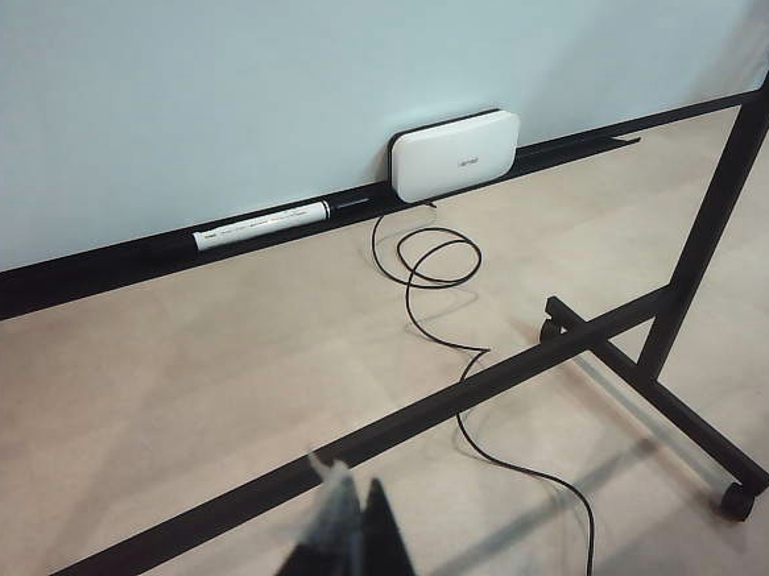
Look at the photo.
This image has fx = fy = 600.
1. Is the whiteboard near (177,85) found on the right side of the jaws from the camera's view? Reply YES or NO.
NO
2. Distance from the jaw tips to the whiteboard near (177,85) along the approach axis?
approximately 0.335 m
